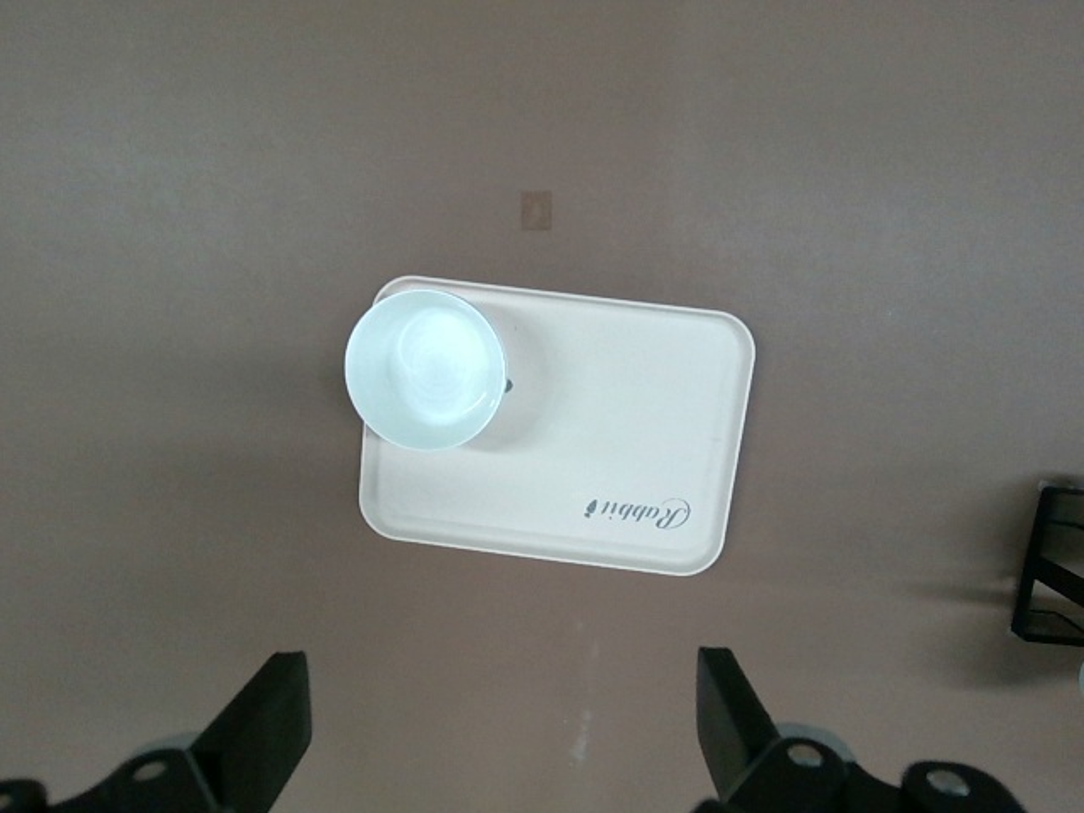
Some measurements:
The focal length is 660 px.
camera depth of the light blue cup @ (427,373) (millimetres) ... 521
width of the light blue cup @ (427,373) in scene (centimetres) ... 11.8
